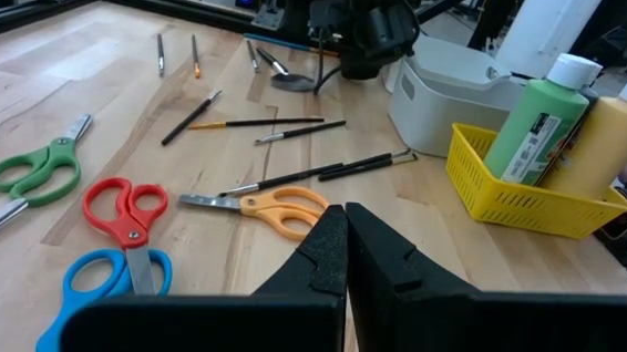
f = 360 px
To get to the green bottle seen at (551, 107) in this view, which way must the scissors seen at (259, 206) slide, left or right?
(A) right
(B) left
A
Which vertical direction in the frame gets the scissors over to the green bottle seen at (551, 107)?
(A) down
(B) up
B
From what you can see on screen, is the yellow tray seen at (503, 203) up or down from the green bottle seen at (551, 107)?
(A) down
(B) up
A
right or left: where does the yellow bottle seen at (622, 123) have to go to get to the yellow tray seen at (503, 203)?
(A) left
(B) right
A
If the yellow bottle seen at (622, 123) were slid to the yellow tray seen at (503, 203), which way would it move in the image, down or up?
(A) down
(B) up
A
